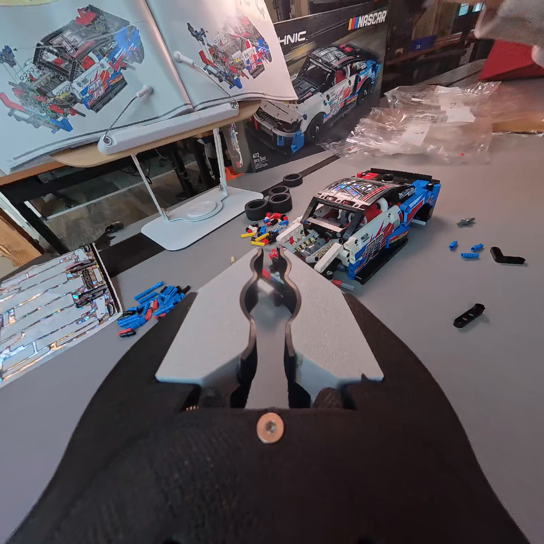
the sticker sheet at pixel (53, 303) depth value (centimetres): 31
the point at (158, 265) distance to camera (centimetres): 36
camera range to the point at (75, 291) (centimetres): 32
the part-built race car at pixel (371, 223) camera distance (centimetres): 25
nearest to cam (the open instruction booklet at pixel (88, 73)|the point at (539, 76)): open instruction booklet at pixel (88, 73)
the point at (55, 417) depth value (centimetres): 20
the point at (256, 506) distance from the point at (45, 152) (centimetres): 40
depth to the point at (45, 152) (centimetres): 28
